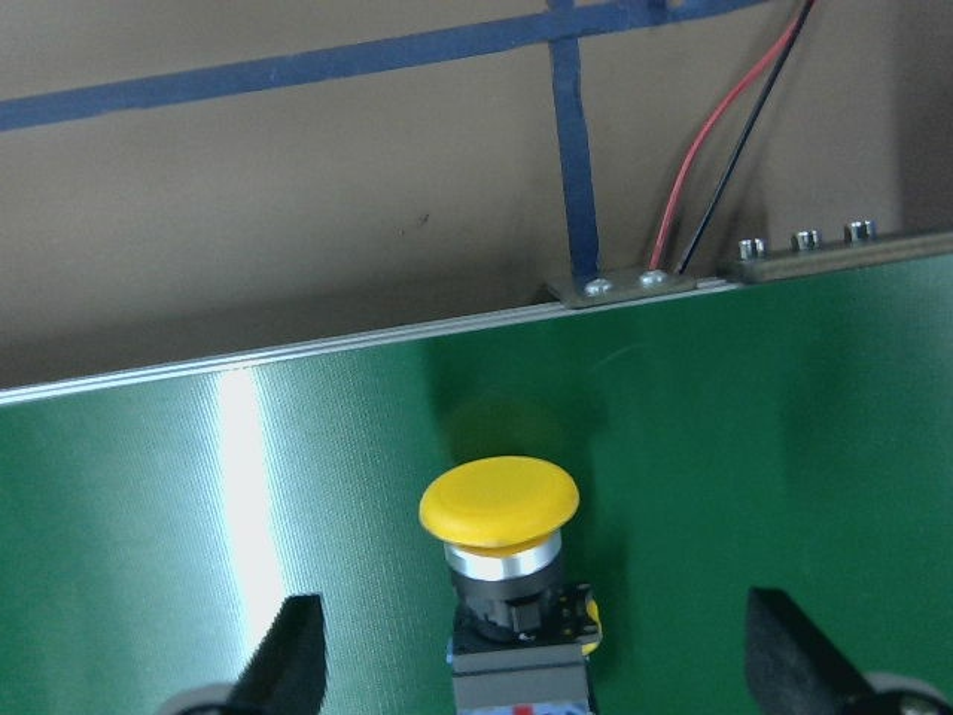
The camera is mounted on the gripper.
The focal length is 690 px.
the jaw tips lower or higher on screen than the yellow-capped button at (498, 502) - lower
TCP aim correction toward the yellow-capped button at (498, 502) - left by 0.007m / up by 0.021m
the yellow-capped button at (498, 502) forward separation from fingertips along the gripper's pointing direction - 0.010m
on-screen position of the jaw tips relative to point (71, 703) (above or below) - above
